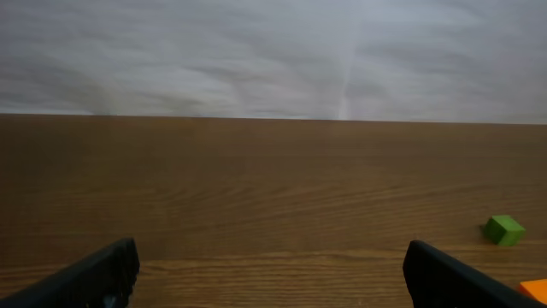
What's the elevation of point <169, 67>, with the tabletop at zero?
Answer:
10.5 cm
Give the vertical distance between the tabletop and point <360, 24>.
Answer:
21.0 cm
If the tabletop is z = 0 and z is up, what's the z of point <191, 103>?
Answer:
2.8 cm
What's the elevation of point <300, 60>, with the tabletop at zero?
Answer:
13.1 cm
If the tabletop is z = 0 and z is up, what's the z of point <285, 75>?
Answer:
9.8 cm
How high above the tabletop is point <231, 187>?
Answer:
0.0 cm
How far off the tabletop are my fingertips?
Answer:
17.4 cm
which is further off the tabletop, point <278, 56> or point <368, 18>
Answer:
Point <368, 18>
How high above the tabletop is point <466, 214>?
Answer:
0.0 cm
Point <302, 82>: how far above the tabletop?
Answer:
8.6 cm
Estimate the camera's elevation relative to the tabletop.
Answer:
25.4 cm
